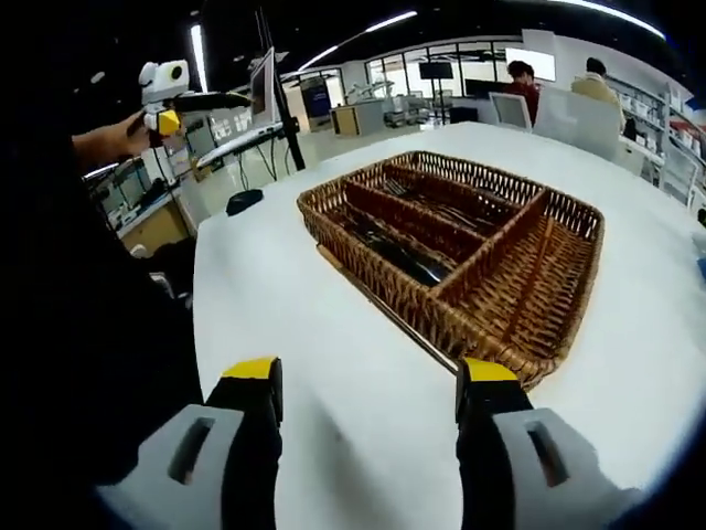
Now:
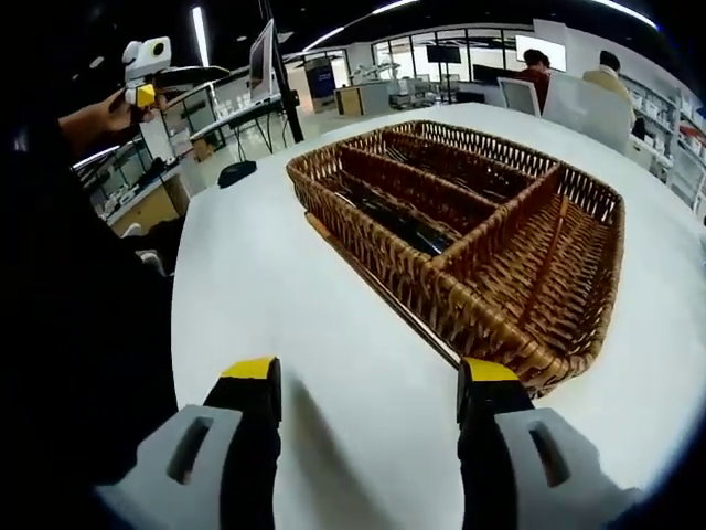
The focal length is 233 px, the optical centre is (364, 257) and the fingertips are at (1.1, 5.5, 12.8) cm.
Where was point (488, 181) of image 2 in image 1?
[479, 210]
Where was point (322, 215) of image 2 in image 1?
[333, 248]
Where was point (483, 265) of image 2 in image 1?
[474, 288]
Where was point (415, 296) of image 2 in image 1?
[418, 318]
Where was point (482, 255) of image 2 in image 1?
[473, 280]
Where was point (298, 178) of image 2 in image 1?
[308, 212]
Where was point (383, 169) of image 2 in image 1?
[385, 204]
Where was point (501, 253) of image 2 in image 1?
[490, 276]
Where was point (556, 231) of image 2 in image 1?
[540, 252]
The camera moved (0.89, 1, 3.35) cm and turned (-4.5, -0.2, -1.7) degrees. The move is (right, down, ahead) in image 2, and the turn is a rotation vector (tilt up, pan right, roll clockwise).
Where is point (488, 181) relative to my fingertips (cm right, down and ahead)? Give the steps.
Match in image 1: (479, 210)
Lens distortion: too large to triangulate
Depth: about 22.9 cm
Right of the camera: about 14.0 cm
Down from the camera: about -8.6 cm
From the fingertips = (right, down, depth) - fingertips = (14.0, -8.6, 22.9) - (1.1, 5.5, 12.8) = (12.9, -14.1, 10.1) cm
Between the fingers? no
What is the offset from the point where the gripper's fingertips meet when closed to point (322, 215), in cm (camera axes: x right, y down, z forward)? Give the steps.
Match in image 1: (333, 248)
Lens distortion: small
Corrected for the turn = (333, 248) rotated by (4.5, 0.2, 1.7) degrees = (334, 229)
Disparity in y = 229 - 215 = 14 px
Pixels from centre = 229 - 257 = -28 px
Depth = (focal length * move down - pixels from centre * move ahead) / disparity = (233 * 1 - (-28) * 3.35) / 14 = (233 - (-93.8)) / 14 = 326.8 / 14 = 23.3 cm
Right of the camera = (x - centre x) * depth / focal length = (322 - 364) * 23.3 / 233 = -4.2 cm
Down from the camera = (y - centre y) * depth / focal length = (215 - 257) * 23.3 / 233 = -4.2 cm
From the fingertips = (right, down, depth) - fingertips = (-4.2, -4.2, 23.3) - (1.1, 5.5, 12.8) = (-5.3, -9.7, 10.5) cm
Between the fingers? no
